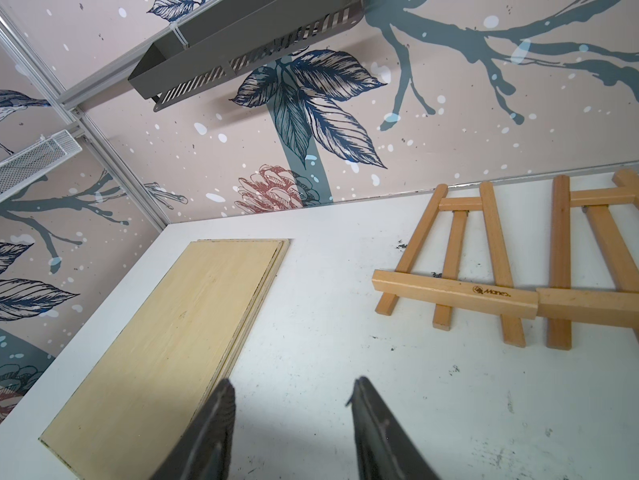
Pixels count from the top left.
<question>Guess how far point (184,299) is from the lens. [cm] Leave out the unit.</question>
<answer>55.4</answer>
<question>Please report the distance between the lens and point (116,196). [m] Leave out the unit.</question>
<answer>0.787</answer>
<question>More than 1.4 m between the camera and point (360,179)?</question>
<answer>No.</answer>
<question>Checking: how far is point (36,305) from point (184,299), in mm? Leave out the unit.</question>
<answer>419</answer>
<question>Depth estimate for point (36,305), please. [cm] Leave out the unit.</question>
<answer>60.1</answer>
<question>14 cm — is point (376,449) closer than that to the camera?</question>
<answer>Yes.</answer>
